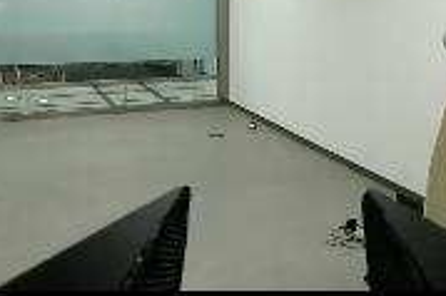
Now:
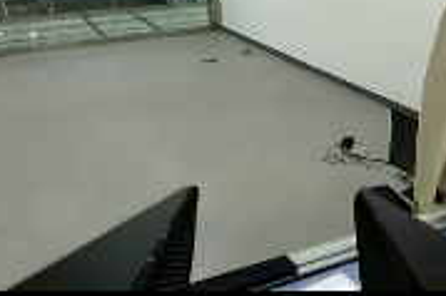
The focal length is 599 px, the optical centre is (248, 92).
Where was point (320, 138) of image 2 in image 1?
[323, 218]
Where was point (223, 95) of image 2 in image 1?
[227, 170]
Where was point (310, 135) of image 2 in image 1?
[313, 215]
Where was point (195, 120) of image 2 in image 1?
[198, 194]
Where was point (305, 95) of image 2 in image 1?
[309, 174]
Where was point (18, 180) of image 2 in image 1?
[15, 247]
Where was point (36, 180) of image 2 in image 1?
[33, 248]
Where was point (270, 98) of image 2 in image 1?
[274, 175]
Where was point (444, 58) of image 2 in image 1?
out of view
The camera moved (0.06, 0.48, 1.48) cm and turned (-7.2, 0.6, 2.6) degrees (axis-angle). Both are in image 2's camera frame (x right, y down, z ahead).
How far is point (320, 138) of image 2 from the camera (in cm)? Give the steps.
In image 1: (323, 218)
Lens distortion: small
Corrected for the turn = (323, 218) rotated by (7.2, -0.6, -2.6) degrees = (319, 138)
Disparity in x = 319 − 320 = -1 px, too small to triangulate
Estimated depth ≈ 304.5 cm
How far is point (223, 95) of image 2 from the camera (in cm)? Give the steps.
In image 1: (227, 170)
Lens distortion: small
Corrected for the turn = (227, 170) rotated by (7.2, -0.6, -2.6) degrees = (223, 95)
Disparity in x = 223 − 223 = 0 px, too small to triangulate
Estimated depth ≈ 368.5 cm
